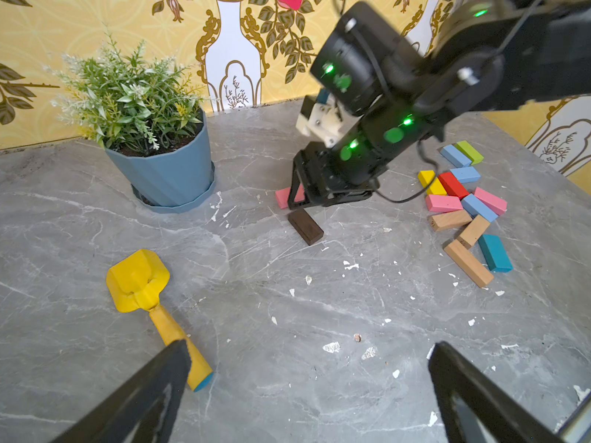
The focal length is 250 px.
- I want to know how far the point at column 537, row 188 is from the camera. Tell me briefly.
- Estimated at 513 mm.
- Measure the yellow scoop at pixel column 139, row 280 to the point at column 151, row 417, straight line. Tell me briefly.
- Estimated: 284 mm.
- which is nearer, the point at column 351, row 155 or the plant pot at pixel column 164, row 172
Tell me briefly.
- The point at column 351, row 155 is closer.
- Determine whether the yellow scoop at pixel column 139, row 280 is located at a distance greater than 600 mm from the camera. Answer yes or no.
- No.
- Where along the depth axis is the dark brown block at pixel column 304, row 227, counting from the camera? Tell me briefly.
- Roughly 399 mm from the viewpoint.
- The desk at pixel column 63, row 230 is how far from the camera? Tell me briefly.
- That's 383 mm.
- depth of the point at column 160, row 163
Tell me briefly.
- Roughly 315 mm.
